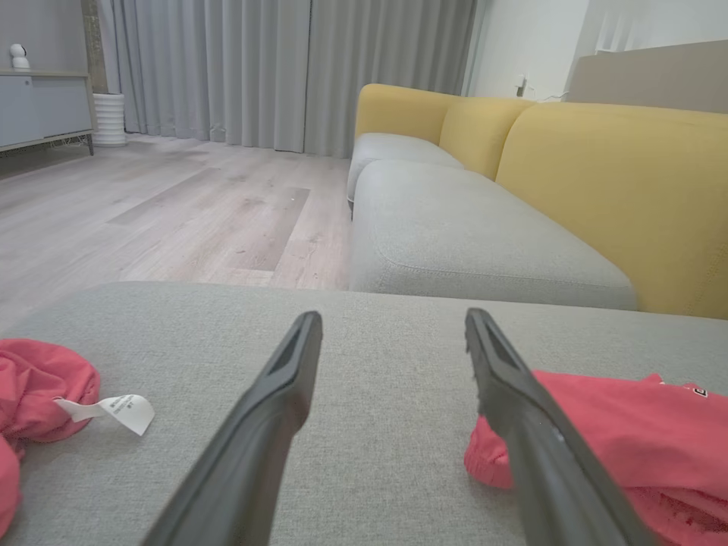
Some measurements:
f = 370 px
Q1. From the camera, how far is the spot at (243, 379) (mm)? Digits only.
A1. 303

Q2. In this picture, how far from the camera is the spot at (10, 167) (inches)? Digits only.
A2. 83.7

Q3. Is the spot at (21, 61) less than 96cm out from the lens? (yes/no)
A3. No.

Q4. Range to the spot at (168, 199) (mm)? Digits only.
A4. 1942

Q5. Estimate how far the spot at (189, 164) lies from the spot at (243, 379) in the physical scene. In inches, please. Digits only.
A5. 109.7

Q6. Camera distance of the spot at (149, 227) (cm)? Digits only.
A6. 157.7

